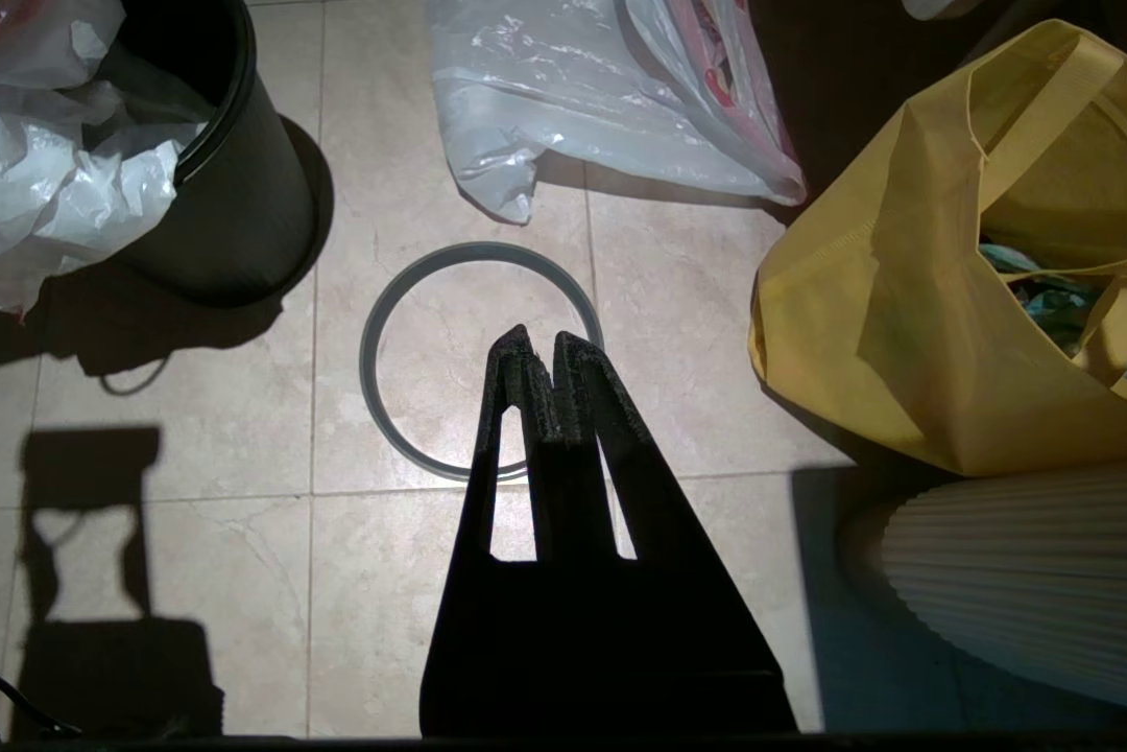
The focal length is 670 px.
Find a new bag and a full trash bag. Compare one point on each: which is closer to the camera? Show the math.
New bag: pixel (558, 95), depth ~ 69.4 cm
Full trash bag: pixel (26, 178), depth ~ 42.0 cm
Depths: 42.0 < 69.4
Answer: full trash bag
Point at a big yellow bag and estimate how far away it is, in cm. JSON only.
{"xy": [924, 294], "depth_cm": 48.5}
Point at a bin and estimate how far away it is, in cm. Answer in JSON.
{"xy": [244, 209], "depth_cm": 56.7}
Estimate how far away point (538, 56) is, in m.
0.705
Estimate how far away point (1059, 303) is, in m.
0.465
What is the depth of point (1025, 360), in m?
0.381
